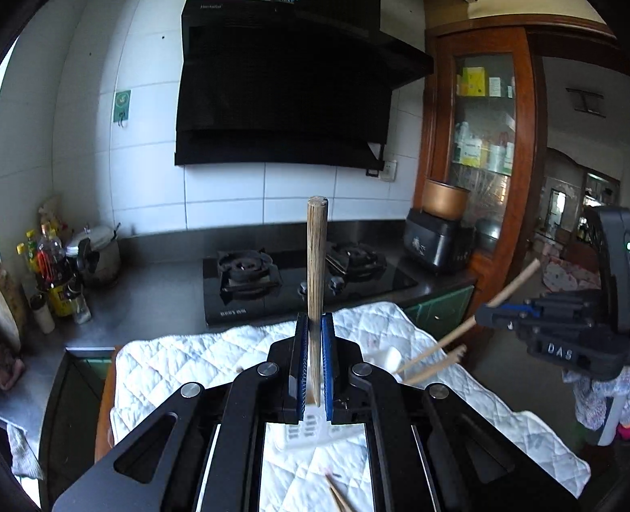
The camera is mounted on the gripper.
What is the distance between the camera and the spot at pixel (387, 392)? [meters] 0.067 m
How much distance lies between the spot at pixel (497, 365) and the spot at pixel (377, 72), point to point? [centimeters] 191.8 cm
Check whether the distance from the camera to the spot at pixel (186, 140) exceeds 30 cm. yes
